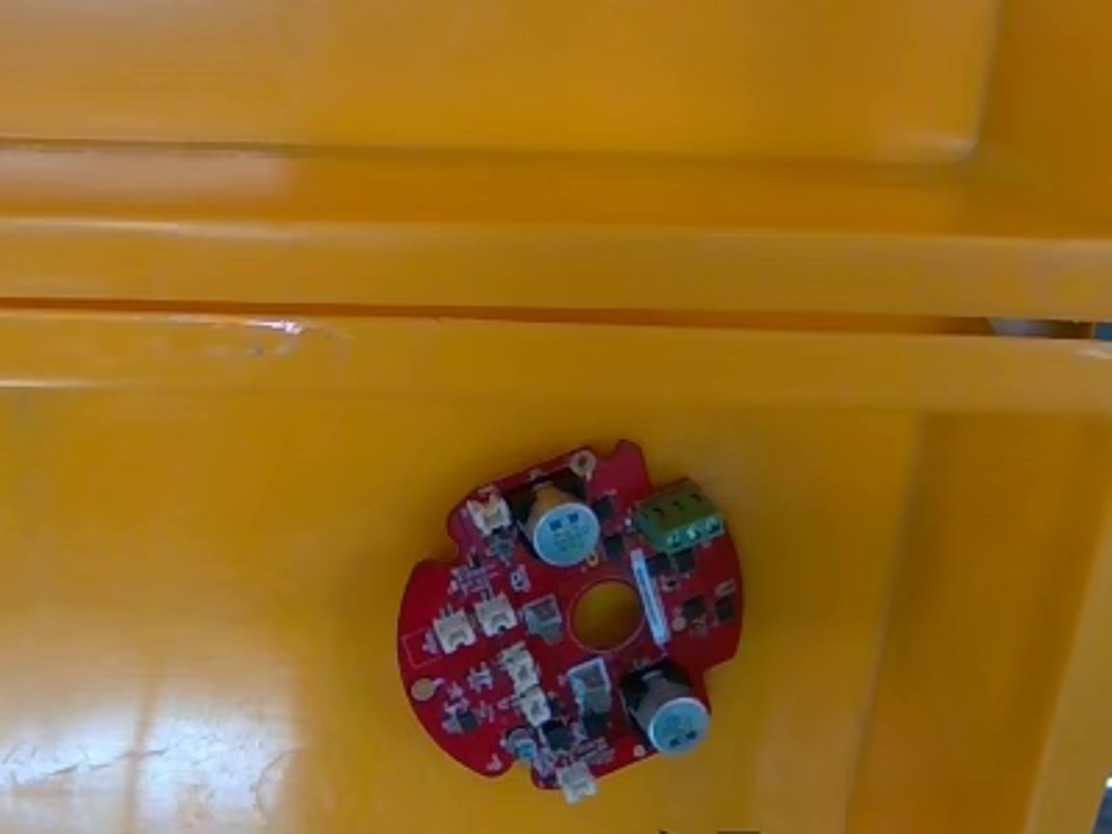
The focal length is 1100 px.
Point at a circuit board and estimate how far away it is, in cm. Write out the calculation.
Location: (521, 640)
Edge pixels: (410, 695), (735, 550)
Span in the image = √((735 - 410)² + (695 - 550)²) = 356 px
Physical span ≈ 9.0 cm
Depth = focal length · physical span / span in the image = 1100 · 9.0 / 356 = 27.8 cm
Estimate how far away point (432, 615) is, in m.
0.266
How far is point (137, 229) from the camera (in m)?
0.187
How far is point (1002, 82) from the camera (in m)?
0.246
